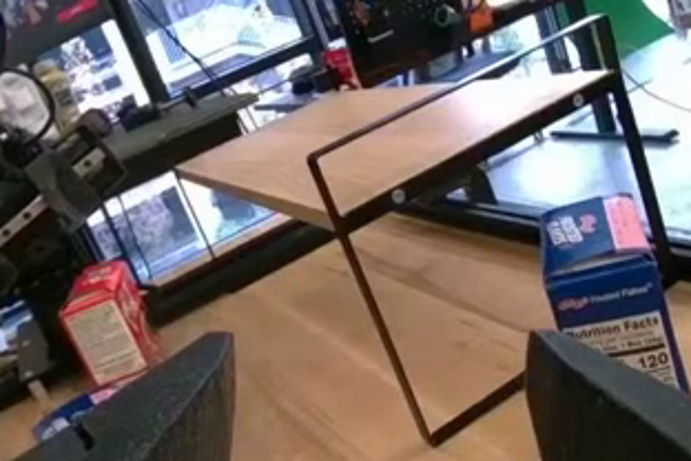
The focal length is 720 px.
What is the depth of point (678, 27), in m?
4.782
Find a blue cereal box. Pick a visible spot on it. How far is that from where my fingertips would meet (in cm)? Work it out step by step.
Where the fingertips would meet: pixel (392, 357), depth ≈ 10.9 cm
Blue cereal box: pixel (601, 269), depth ≈ 27.2 cm
Forward = object depth - fingertip depth = 27.2 - 10.9 = 16.3 cm
Right of the fingertips ≈ 9.5 cm
Down from the fingertips ≈ -0.5 cm
Total distance = √(forward² + right² + down²) = √(16.3² + 9.5² + (-0.5)²) = 18.9 cm
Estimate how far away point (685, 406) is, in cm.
7.8
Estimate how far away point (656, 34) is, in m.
4.547
